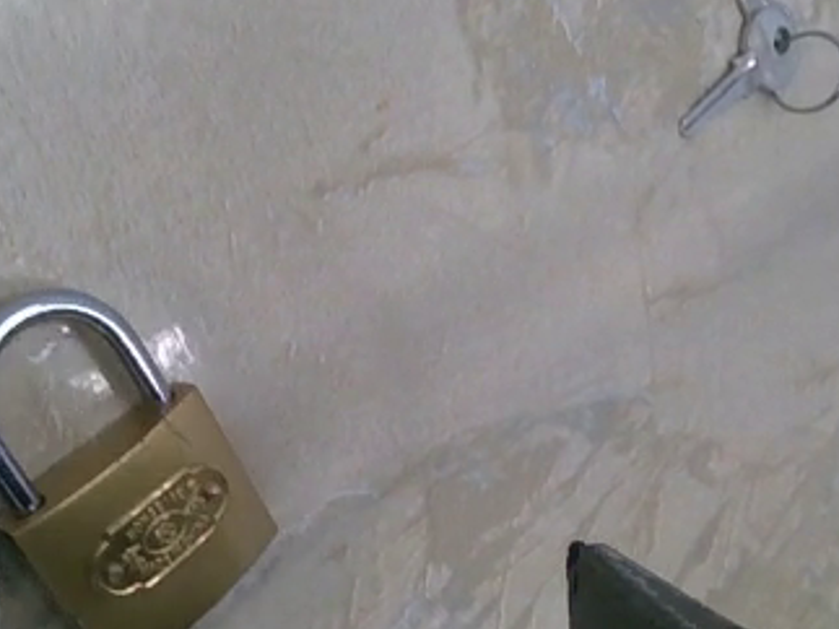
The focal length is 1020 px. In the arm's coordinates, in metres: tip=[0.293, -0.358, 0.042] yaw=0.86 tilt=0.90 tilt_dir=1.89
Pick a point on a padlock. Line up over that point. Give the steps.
Padlock: pixel (146, 521)
Where the gripper would land: (218, 538)
Error right in the image ≈ -0.012 m
Error up in the image ≈ 0.005 m
Image right, in the arm's axes = (cos(yaw), sin(yaw)) = (cos(0.86), sin(0.86)) = (0.652, 0.758)
Image up, in the arm's axes = (-sin(yaw), cos(yaw)) = (-0.758, 0.652)
Move = error right × image right + error up × image up = -0.012 × (0.652, 0.758) + 0.005 × (-0.758, 0.652) = (-0.012, -0.006) m
New position = tip + move = (0.293, -0.358) + (-0.012, -0.006) = (0.281, -0.364) m
Distance to move = √((-0.012)² + (-0.006)²) = 0.013 m
Lined up before moving (within 0.02 m)? 0.013 < 0.02, so yes
